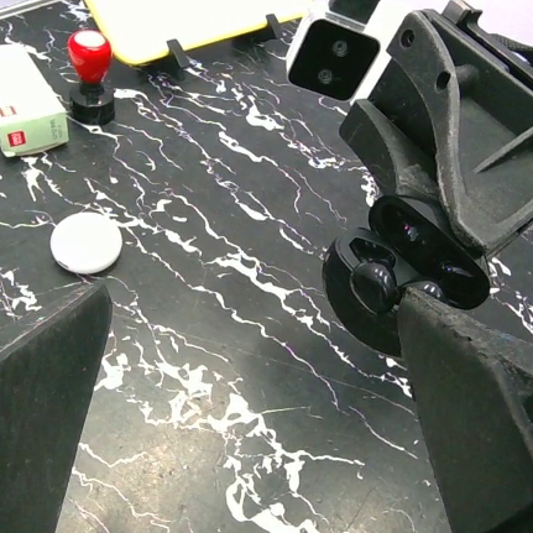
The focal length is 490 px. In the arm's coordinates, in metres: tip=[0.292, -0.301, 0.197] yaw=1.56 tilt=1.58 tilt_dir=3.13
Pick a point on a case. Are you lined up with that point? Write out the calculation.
Case: at (433, 264)
Spot straight below the gripper: (185, 467)
Offset right in the picture ≈ 0.060 m
Offset up in the picture ≈ 0.016 m
Picture right, in the arm's axes = (cos(yaw), sin(yaw)) = (cos(1.56), sin(1.56)) = (0.011, 1.000)
Picture up, in the arm's axes = (-sin(yaw), cos(yaw)) = (-1.000, 0.011)
Move = offset right × picture right + offset up × picture up = 0.060 × (0.011, 1.000) + 0.016 × (-1.000, 0.011) = (-0.015, 0.060) m
Goal = tip + move = (0.292, -0.301) + (-0.015, 0.060) = (0.277, -0.241) m
Distance to move = √((-0.015)² + 0.060²) = 0.062 m
Lined up (within 0.02 m)? 0.062 ≥ 0.02, so no
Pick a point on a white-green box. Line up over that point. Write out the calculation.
White-green box: at (12, 98)
Spot straight below the gripper: (185, 467)
Offset right in the picture ≈ -0.173 m
Offset up in the picture ≈ 0.258 m
Picture right, in the arm's axes = (cos(yaw), sin(yaw)) = (cos(1.56), sin(1.56)) = (0.011, 1.000)
Picture up, in the arm's axes = (-sin(yaw), cos(yaw)) = (-1.000, 0.011)
Move = offset right × picture right + offset up × picture up = -0.173 × (0.011, 1.000) + 0.258 × (-1.000, 0.011) = (-0.260, -0.170) m
Goal = tip + move = (0.292, -0.301) + (-0.260, -0.170) = (0.032, -0.471) m
Distance to move = √((-0.260)² + (-0.170)²) = 0.311 m
Lined up to begin with (within 0.02 m)? 0.311 ≥ 0.02, so no
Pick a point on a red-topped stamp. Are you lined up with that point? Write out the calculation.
Red-topped stamp: at (90, 59)
Spot straight below the gripper: (185, 467)
Offset right in the picture ≈ -0.117 m
Offset up in the picture ≈ 0.290 m
Picture right, in the arm's axes = (cos(yaw), sin(yaw)) = (cos(1.56), sin(1.56)) = (0.011, 1.000)
Picture up, in the arm's axes = (-sin(yaw), cos(yaw)) = (-1.000, 0.011)
Move = offset right × picture right + offset up × picture up = -0.117 × (0.011, 1.000) + 0.290 × (-1.000, 0.011) = (-0.291, -0.114) m
Goal = tip + move = (0.292, -0.301) + (-0.291, -0.114) = (0.001, -0.415) m
Distance to move = √((-0.291)² + (-0.114)²) = 0.313 m
Lined up (within 0.02 m)? 0.313 ≥ 0.02, so no
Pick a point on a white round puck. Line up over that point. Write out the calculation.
White round puck: at (85, 243)
Spot straight below the gripper: (185, 467)
Offset right in the picture ≈ -0.088 m
Offset up in the picture ≈ 0.141 m
Picture right, in the arm's axes = (cos(yaw), sin(yaw)) = (cos(1.56), sin(1.56)) = (0.011, 1.000)
Picture up, in the arm's axes = (-sin(yaw), cos(yaw)) = (-1.000, 0.011)
Move = offset right × picture right + offset up × picture up = -0.088 × (0.011, 1.000) + 0.141 × (-1.000, 0.011) = (-0.142, -0.086) m
Goal = tip + move = (0.292, -0.301) + (-0.142, -0.086) = (0.150, -0.387) m
Distance to move = √((-0.142)² + (-0.086)²) = 0.166 m
Lined up to begin with (within 0.02 m)? 0.166 ≥ 0.02, so no
